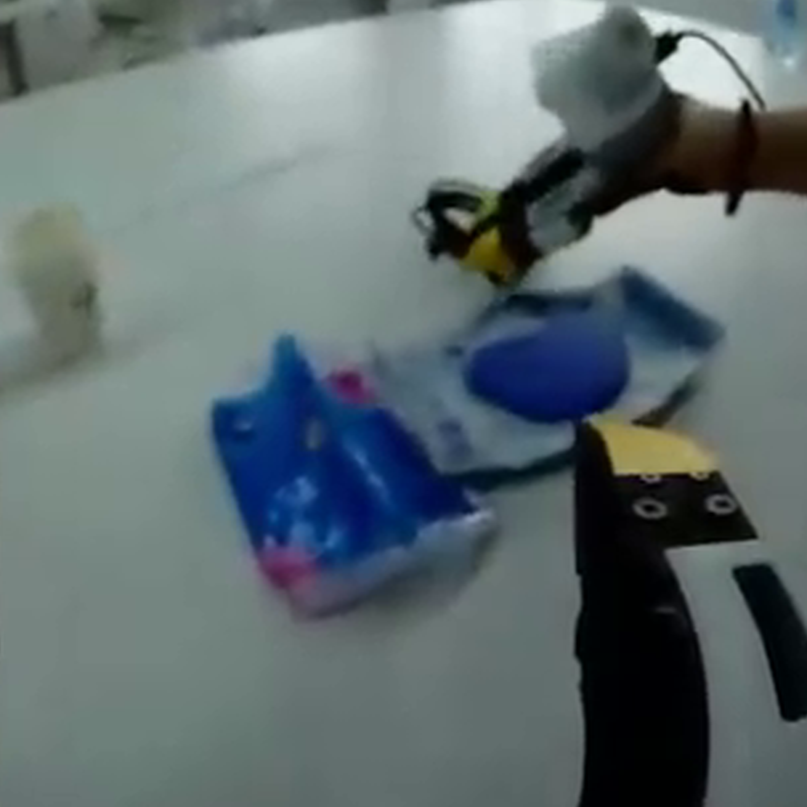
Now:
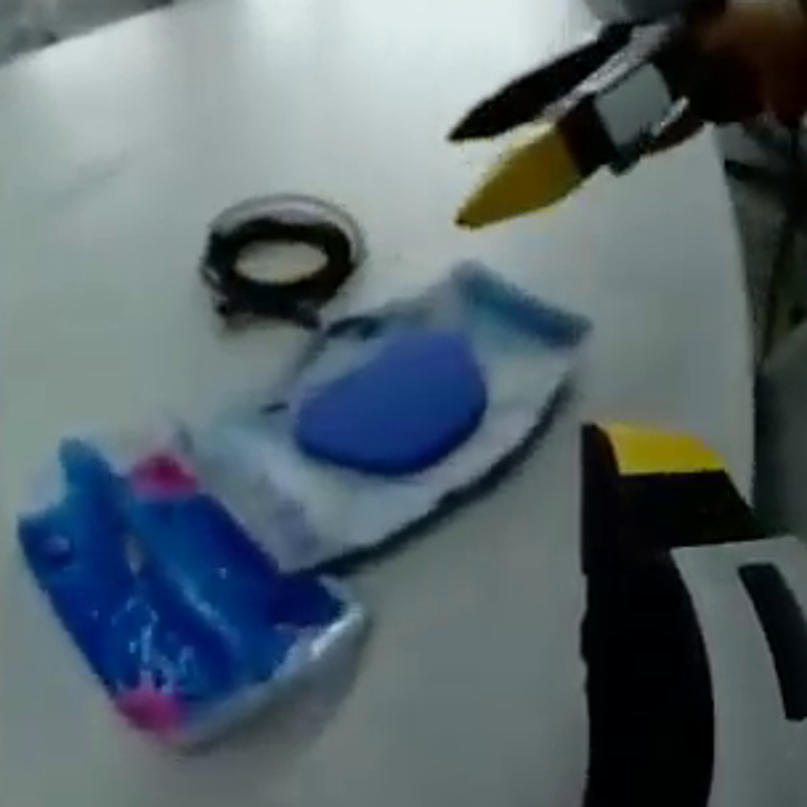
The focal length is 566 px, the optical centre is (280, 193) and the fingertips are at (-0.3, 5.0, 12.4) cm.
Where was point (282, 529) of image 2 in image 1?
[444, 439]
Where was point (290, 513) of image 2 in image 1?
[453, 428]
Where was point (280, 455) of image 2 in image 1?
[450, 387]
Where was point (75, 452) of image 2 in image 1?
[287, 348]
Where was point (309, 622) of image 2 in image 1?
[442, 519]
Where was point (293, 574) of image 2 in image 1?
[445, 476]
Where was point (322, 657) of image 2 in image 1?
[453, 542]
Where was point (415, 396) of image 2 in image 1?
[567, 364]
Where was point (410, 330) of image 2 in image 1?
[574, 312]
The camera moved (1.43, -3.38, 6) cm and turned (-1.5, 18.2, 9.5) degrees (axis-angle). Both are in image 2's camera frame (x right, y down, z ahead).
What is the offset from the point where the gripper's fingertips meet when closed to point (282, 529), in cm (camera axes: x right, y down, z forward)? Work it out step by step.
Match in image 1: (444, 439)
Lens distortion: too large to triangulate
Estimated depth ≈ 19.9 cm
Right of the camera ≈ 0.1 cm
Down from the camera ≈ 13.6 cm
Offset = (right, down, depth) - fingertips = (0.1, 13.6, 19.9) - (-0.3, 5.0, 12.4) = (0.4, 8.6, 7.5) cm
Between the fingers? no
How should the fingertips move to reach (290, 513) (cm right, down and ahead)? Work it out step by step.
Match in image 1: (453, 428)
Lens distortion: too large to triangulate
Estimated depth ≈ 20.7 cm
Right of the camera ≈ 0.4 cm
Down from the camera ≈ 13.2 cm
Offset = (right, down, depth) - fingertips = (0.4, 13.2, 20.7) - (-0.3, 5.0, 12.4) = (0.7, 8.2, 8.3) cm
Between the fingers? no
